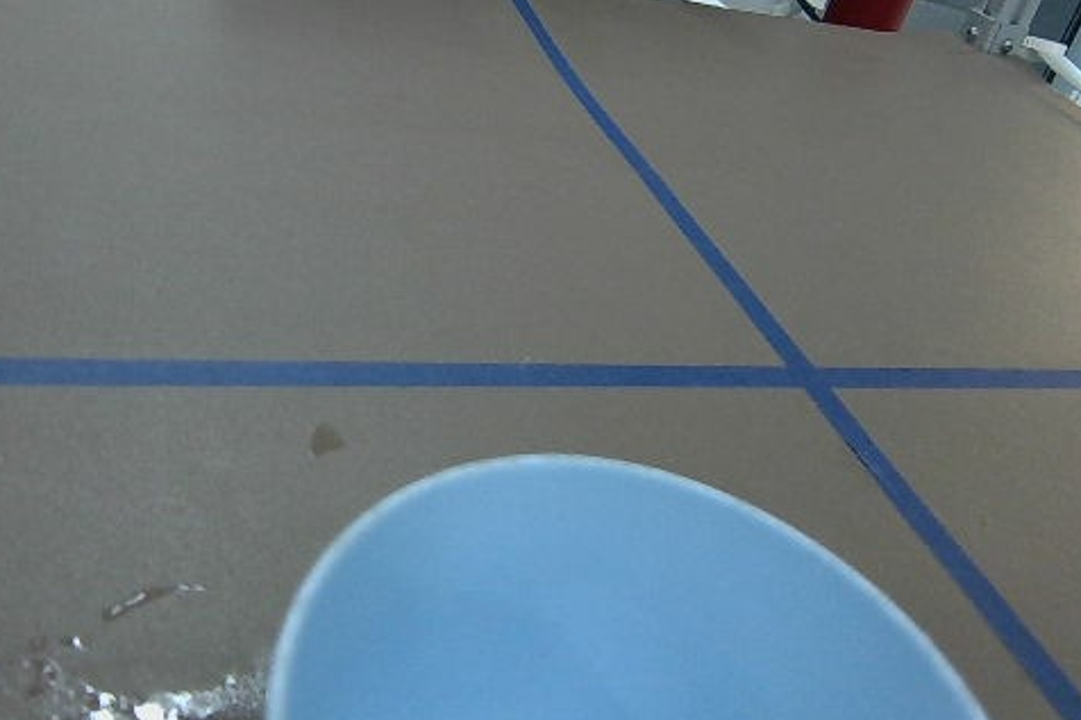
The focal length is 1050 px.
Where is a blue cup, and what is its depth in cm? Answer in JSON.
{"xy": [432, 618], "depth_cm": 16.2}
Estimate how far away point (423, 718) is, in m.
0.167
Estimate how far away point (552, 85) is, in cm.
49.9
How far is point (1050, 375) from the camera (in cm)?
36.5
